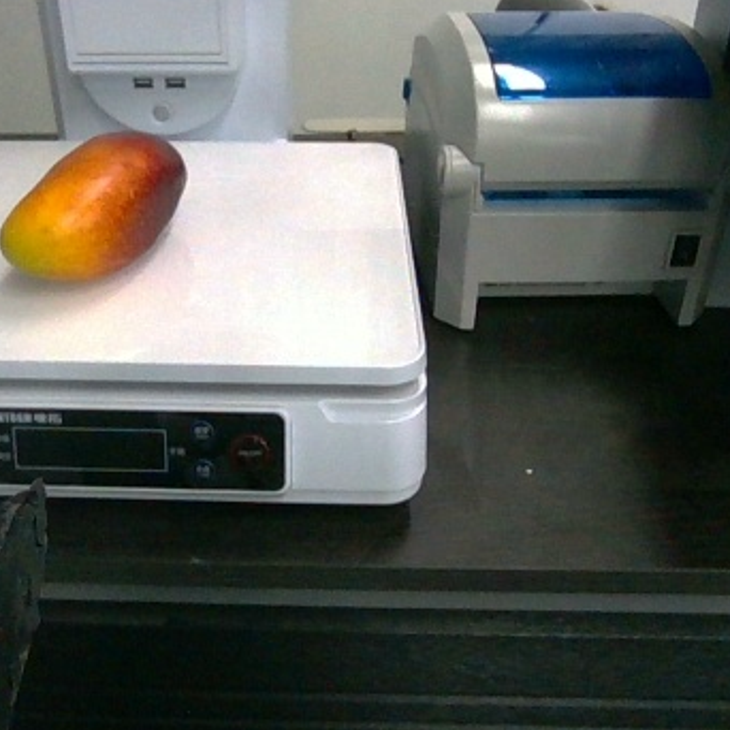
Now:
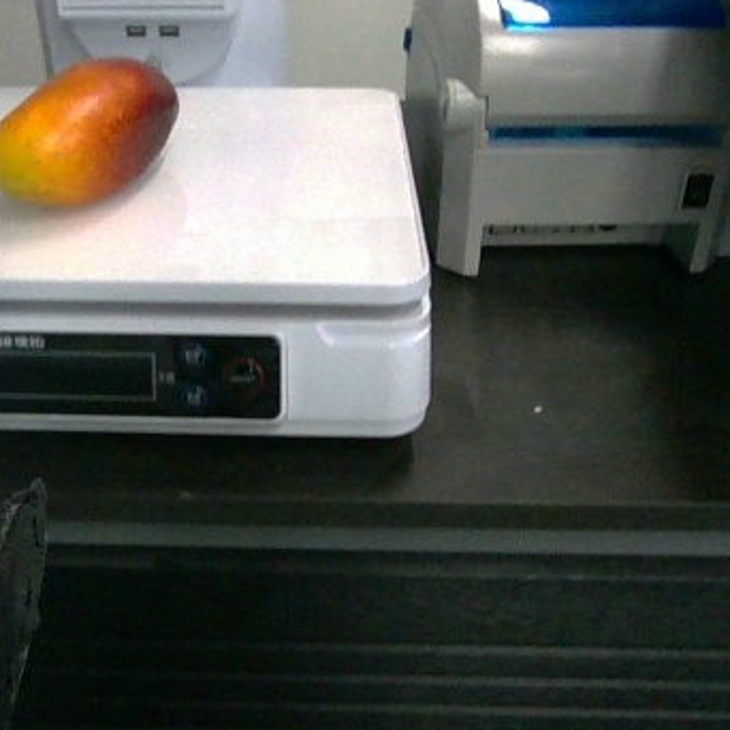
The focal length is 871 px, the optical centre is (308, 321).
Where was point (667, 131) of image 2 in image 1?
[655, 194]
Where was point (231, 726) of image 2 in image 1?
out of view
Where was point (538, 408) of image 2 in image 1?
[530, 470]
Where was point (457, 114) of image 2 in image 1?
[454, 178]
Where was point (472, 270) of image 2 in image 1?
[469, 324]
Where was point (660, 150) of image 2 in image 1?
[649, 212]
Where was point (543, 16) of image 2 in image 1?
[536, 83]
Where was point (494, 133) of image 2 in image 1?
[489, 196]
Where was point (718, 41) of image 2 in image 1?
[704, 111]
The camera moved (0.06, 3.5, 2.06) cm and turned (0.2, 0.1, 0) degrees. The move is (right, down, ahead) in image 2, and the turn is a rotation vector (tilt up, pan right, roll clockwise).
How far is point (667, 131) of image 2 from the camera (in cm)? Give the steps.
Match in image 1: (655, 194)
Lens distortion: small
Corrected for the turn = (655, 194) rotated by (-0.2, -0.1, 0) degrees = (653, 197)
Disparity in y = 197 - 131 = 66 px
Pixels from centre = 197 - 321 = -124 px
Depth = (focal length * move down - pixels from centre * move ahead) / disparity = (871 * 3.5 - (-124) * 2.06) / 66 = (3048.5 - (-255.44)) / 66 = 3303.94 / 66 = 50.1 cm
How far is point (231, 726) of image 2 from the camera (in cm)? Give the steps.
Match in image 1: out of view, so can't triangulate
Estimated depth: about 42.6 cm
